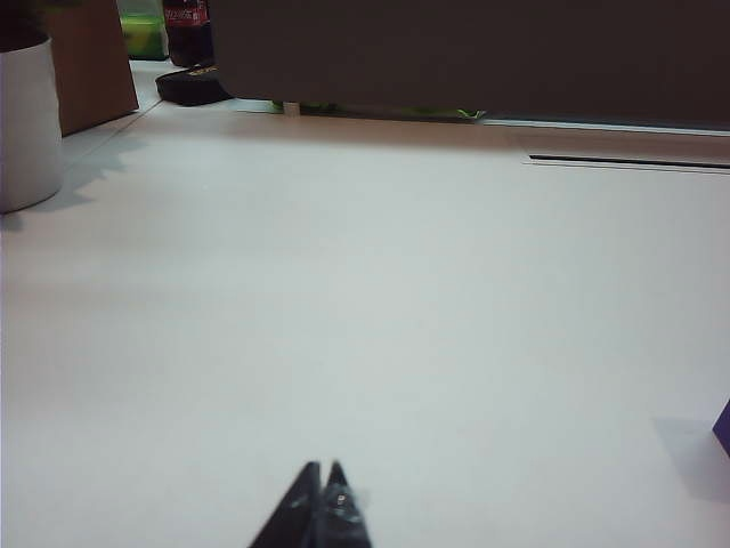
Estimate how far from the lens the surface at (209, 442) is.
approximately 0.277 metres

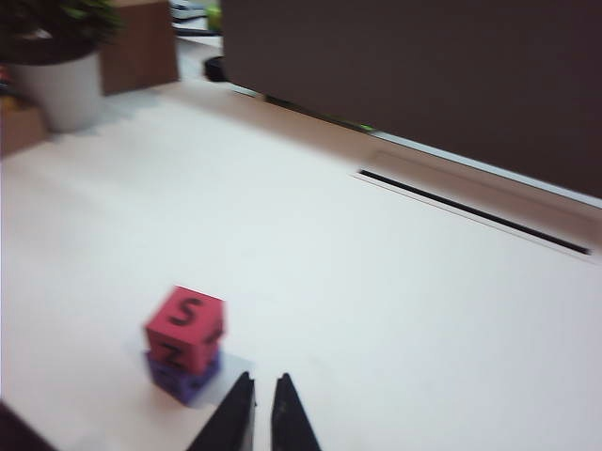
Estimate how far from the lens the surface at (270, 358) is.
approximately 0.460 metres

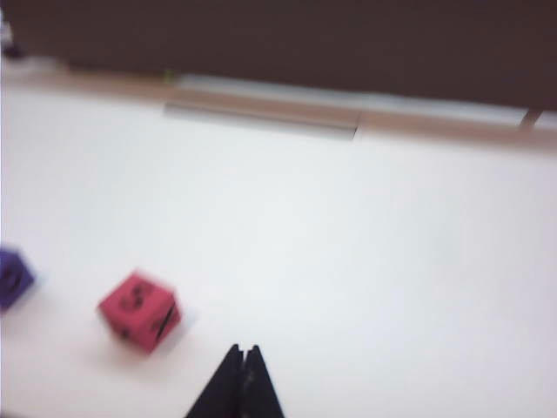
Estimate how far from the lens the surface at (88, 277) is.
approximately 0.450 metres

